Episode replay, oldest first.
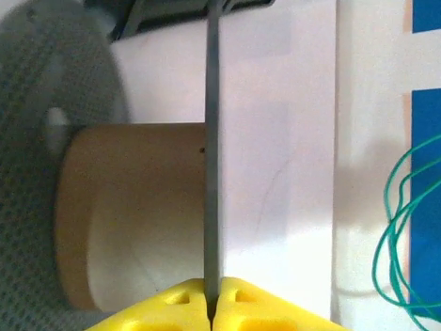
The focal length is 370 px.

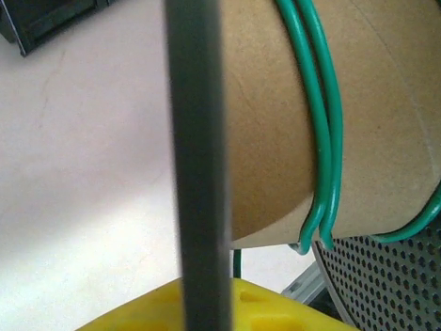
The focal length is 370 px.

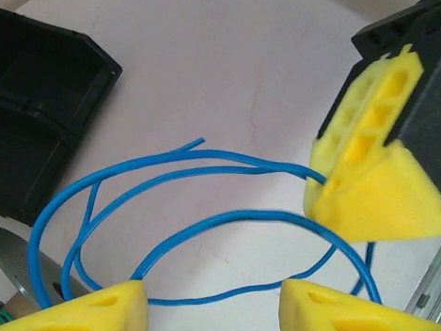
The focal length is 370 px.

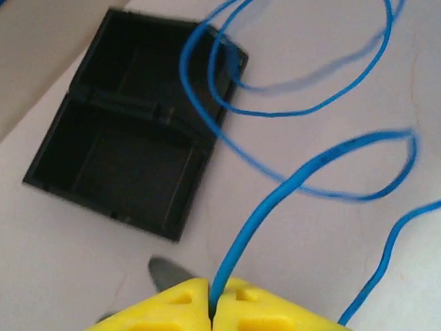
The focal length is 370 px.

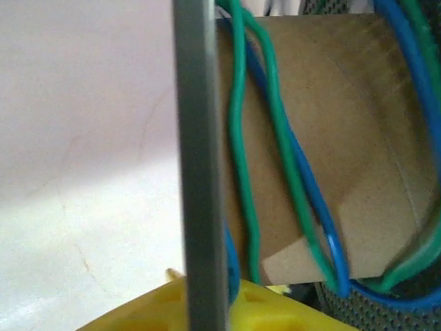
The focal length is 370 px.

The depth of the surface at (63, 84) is 40.8 cm.
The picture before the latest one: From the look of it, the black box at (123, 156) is 47.2 cm from the camera.
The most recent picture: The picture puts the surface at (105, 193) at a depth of 45.3 cm.
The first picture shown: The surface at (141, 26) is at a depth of 23.7 cm.
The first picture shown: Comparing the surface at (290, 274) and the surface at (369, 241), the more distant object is the surface at (369, 241).
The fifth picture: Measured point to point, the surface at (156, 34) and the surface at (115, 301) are 37.3 cm apart.
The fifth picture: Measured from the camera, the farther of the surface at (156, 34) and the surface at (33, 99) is the surface at (156, 34).
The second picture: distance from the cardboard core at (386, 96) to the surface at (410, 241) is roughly 5.2 cm
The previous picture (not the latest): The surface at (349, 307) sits 37.3 cm from the camera.
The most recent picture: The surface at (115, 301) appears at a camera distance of 46.1 cm.
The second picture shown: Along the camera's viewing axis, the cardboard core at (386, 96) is 8.6 cm out.
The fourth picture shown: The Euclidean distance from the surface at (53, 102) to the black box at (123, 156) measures 15.3 cm.
